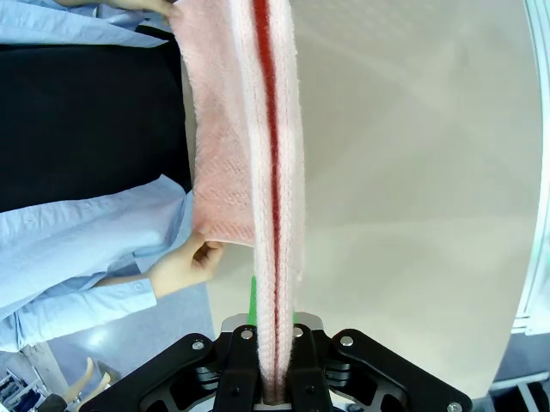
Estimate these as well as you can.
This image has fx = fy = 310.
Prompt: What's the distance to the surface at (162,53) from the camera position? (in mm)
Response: 453 mm

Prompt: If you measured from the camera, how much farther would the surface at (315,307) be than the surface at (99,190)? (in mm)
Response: 138 mm

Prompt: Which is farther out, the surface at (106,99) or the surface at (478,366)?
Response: the surface at (478,366)

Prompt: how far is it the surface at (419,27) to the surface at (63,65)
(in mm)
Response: 502 mm

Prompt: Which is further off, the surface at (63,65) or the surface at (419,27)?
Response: the surface at (419,27)

